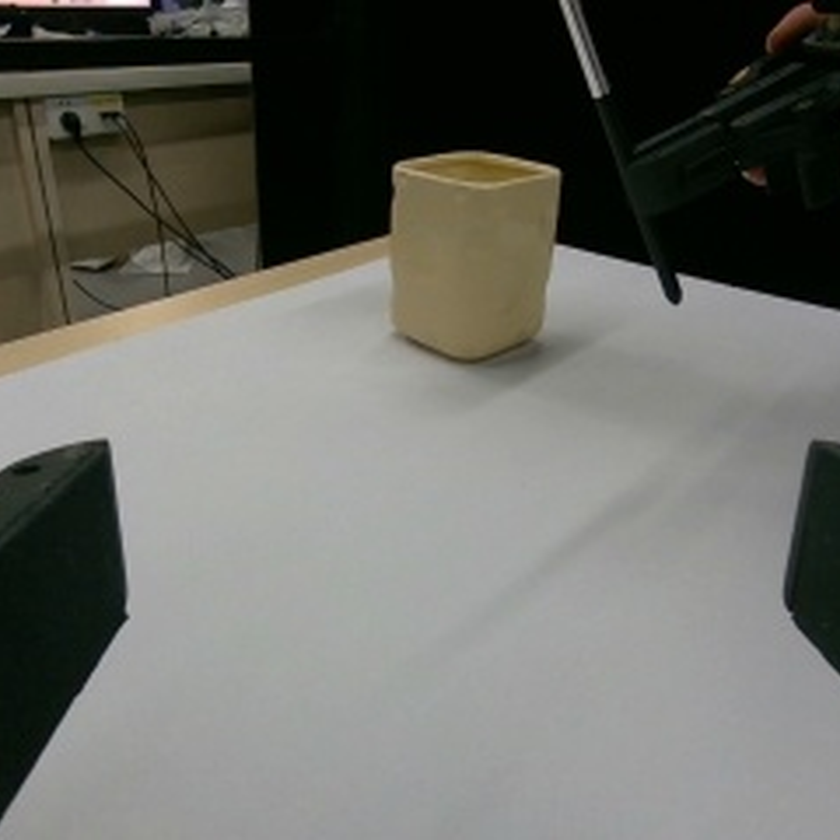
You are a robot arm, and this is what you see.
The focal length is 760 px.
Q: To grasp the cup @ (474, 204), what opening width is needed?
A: 10 cm
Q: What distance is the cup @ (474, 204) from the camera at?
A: 43 cm
